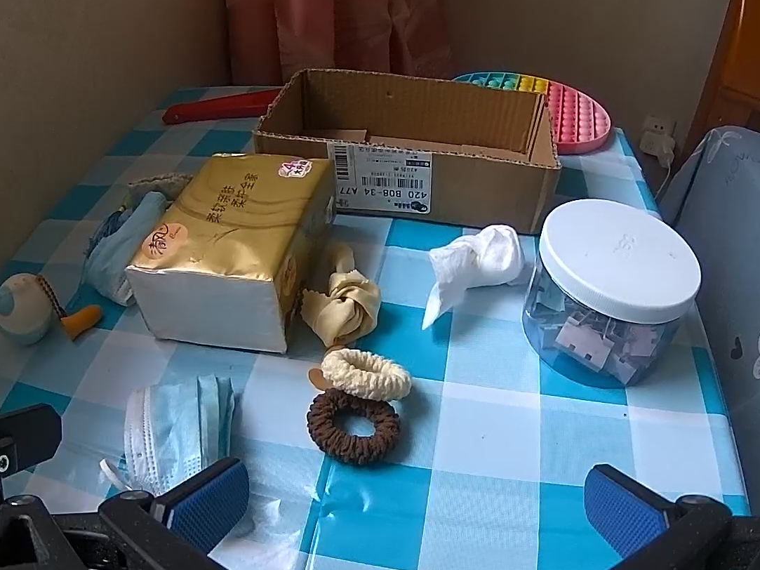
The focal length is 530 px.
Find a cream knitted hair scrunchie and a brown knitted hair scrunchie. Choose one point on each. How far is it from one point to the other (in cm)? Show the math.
Cream knitted hair scrunchie: pixel (364, 374), depth ≈ 25.6 cm
Brown knitted hair scrunchie: pixel (349, 447), depth ≈ 25.0 cm
Difference in the image plane ≈ 3.6 cm
Depth difference = 25.6 − 25.0 = 0.6 cm
Total distance = √(difference in the image plane² + depth difference²) = √(3.6² + 0.6²) = 3.6 cm
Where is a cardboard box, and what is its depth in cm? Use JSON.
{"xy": [427, 153], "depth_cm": 34.6}
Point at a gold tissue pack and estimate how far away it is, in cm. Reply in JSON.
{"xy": [220, 270], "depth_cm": 26.0}
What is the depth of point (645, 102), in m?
1.11
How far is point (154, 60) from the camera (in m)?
0.50
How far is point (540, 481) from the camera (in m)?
0.26
